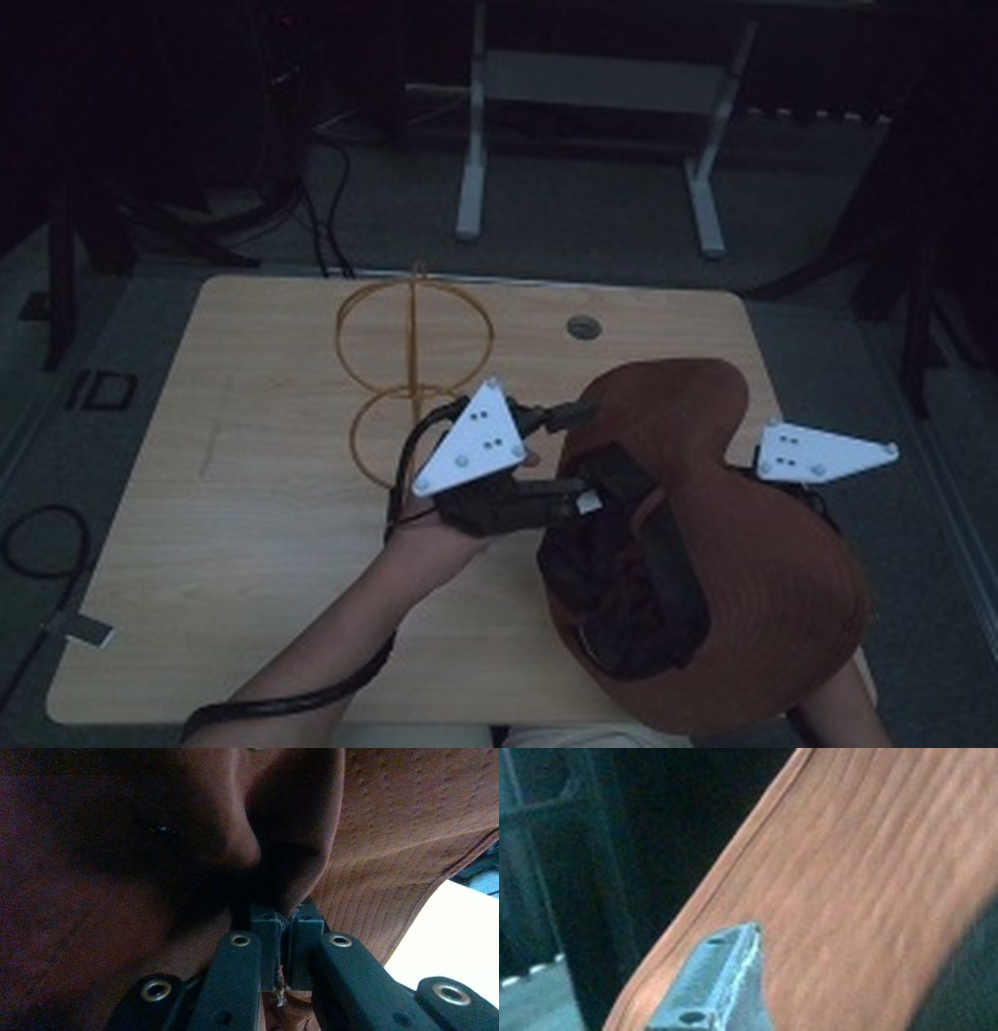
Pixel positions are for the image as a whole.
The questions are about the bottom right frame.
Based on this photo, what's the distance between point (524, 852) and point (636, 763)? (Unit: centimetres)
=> ~121.0 cm
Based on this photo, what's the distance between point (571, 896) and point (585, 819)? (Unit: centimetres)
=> ~22.8 cm
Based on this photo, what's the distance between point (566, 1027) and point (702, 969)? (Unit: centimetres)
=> ~215.0 cm
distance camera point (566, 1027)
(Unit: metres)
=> ~2.114 m
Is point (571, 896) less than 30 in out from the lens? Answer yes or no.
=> No
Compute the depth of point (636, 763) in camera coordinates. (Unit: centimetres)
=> ~140.4 cm
